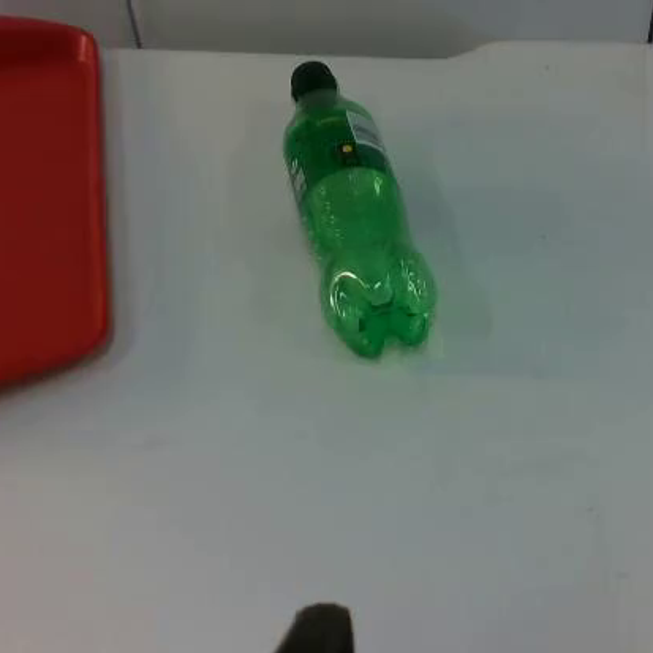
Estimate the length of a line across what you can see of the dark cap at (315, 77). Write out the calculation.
Physical size ~ 2.7 cm
Endpoints: (291, 83), (331, 74)
Size in pixels = sqrt((331 - 291)**2 + (83 - 74)**2) = 41 px
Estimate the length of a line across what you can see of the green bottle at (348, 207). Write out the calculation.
Physical size ~ 5.7 cm
Endpoints: (303, 219), (401, 194)
Size in pixels = sqrt((401 - 303)**2 + (219 - 194)**2) = 101 px
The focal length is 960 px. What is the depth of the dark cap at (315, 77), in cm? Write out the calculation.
Distance = focal length * physical size / size in pixels = 960 * 2.7 / 41 = 63.2 cm
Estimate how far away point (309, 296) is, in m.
0.555
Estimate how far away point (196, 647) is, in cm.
41.5
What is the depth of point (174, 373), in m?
0.520
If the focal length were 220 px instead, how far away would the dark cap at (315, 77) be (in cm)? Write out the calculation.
Distance = focal length * physical size / size in pixels = 220 * 2.7 / 41 = 14.5 cm
